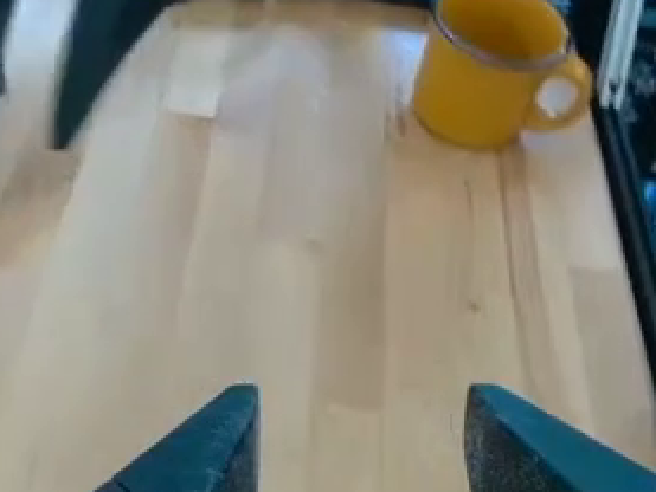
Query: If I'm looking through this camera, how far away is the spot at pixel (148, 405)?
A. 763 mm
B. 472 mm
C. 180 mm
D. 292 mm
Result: B
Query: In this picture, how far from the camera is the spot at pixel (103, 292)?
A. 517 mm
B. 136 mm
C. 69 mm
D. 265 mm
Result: A
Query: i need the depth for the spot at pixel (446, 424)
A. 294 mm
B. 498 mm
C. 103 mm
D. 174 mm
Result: B
